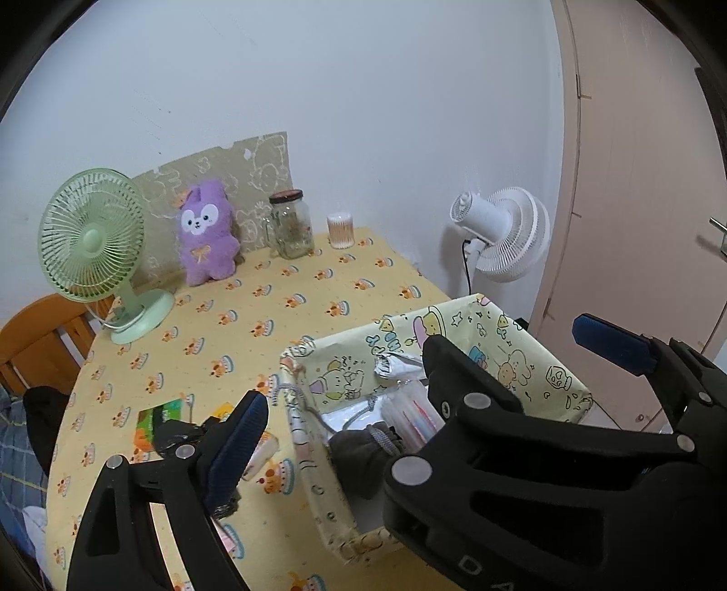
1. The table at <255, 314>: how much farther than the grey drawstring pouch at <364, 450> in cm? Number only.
23.5
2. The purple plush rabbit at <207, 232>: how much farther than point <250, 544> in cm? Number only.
32.9
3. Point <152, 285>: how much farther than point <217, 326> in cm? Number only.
13.4
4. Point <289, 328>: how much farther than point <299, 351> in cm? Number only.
18.5
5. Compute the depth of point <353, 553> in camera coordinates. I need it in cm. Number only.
9.8
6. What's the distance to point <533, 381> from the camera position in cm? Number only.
20.1
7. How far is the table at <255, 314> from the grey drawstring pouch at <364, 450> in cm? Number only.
31.5
